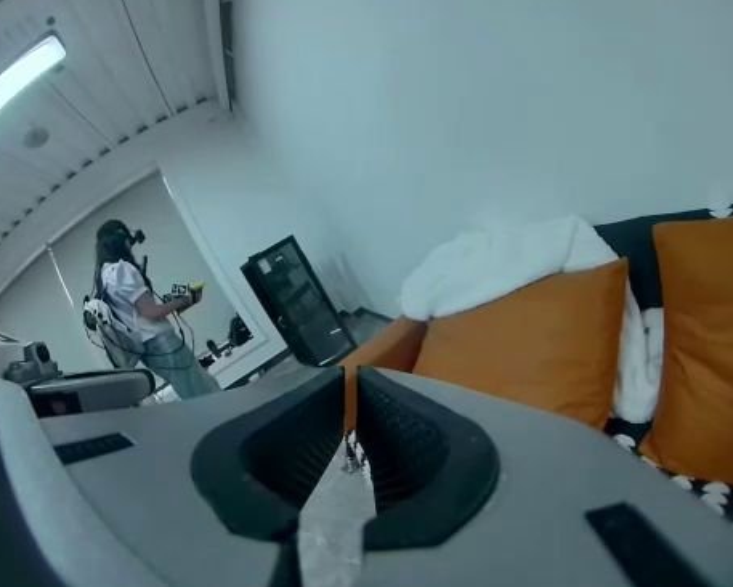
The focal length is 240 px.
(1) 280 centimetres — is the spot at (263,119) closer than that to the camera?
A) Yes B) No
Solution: A
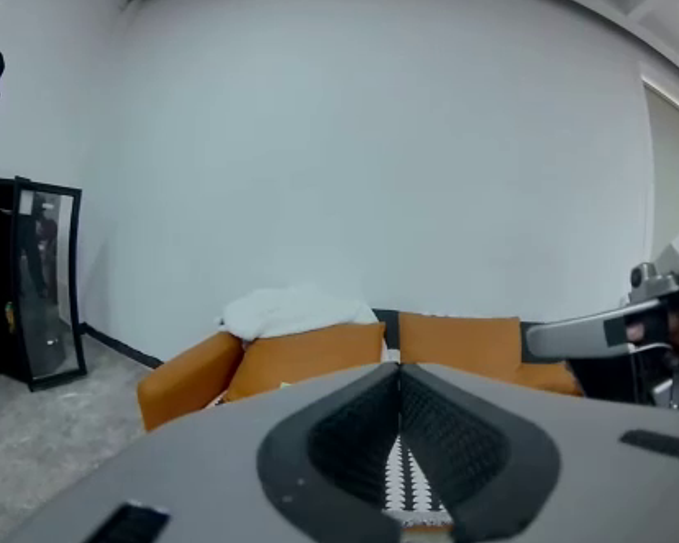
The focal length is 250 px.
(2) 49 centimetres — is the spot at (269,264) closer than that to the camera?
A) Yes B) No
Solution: B
